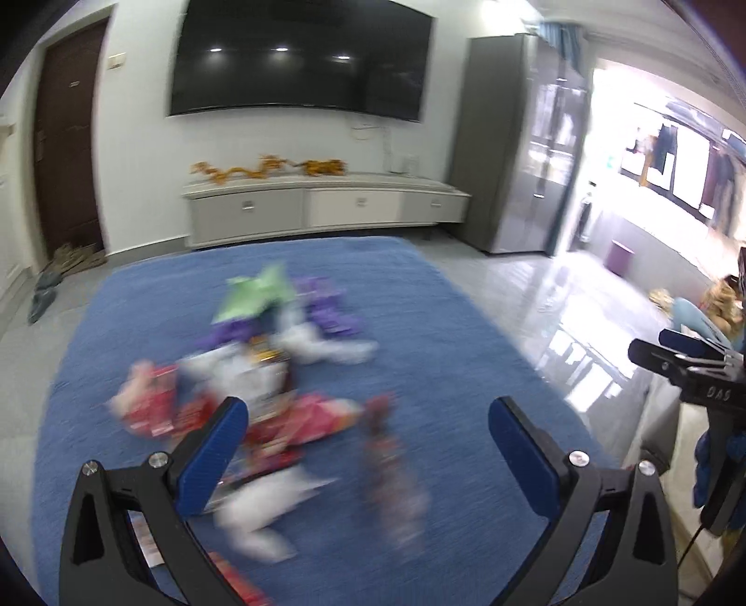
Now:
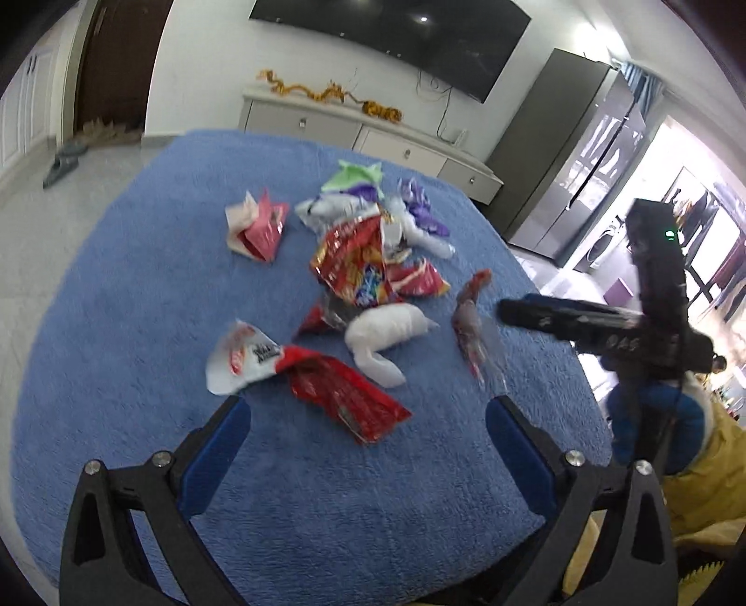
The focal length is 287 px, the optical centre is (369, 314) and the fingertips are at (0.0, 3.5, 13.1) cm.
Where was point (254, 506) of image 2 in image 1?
out of view
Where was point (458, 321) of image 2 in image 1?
[365, 461]
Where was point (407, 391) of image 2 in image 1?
[299, 562]
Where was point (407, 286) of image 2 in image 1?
[294, 438]
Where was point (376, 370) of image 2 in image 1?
[252, 553]
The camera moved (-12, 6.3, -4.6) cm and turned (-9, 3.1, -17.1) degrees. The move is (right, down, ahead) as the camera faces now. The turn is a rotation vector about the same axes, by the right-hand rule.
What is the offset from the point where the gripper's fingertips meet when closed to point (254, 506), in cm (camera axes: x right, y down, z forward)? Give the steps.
Same point in image 1: out of view, so can't triangulate
Depth ≈ 11.3 cm
Right of the camera ≈ -5.8 cm
Down from the camera ≈ 9.8 cm
Offset = (right, down, depth) - fingertips = (-5.8, 9.8, 11.3) - (0.0, 3.5, 13.1) = (-5.8, 6.3, -1.8) cm
Between the fingers? no
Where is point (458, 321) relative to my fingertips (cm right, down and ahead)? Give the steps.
Same point in image 1: (365, 461)
Lens distortion: small
Corrected for the turn = (365, 461) rotated by (9, -3.1, 17.1) degrees = (316, 400)
Parallax in x = 316 - 458 = -142 px
Pixels from centre = 316 - 369 = -53 px
Depth = (focal length * move right - pixels from centre * move ahead) / parallax = (287 * (-12) - (-53) * (-4.6)) / (-142) = (-3444 - 243.8) / (-142) = -3687.8 / (-142) = 26.0 cm
Right of the camera ≈ 8.3 cm
Down from the camera ≈ 0.7 cm
Offset = (right, down, depth) - fingertips = (8.3, 0.7, 26.0) - (0.0, 3.5, 13.1) = (8.3, -2.8, 12.9) cm
Between the fingers? no
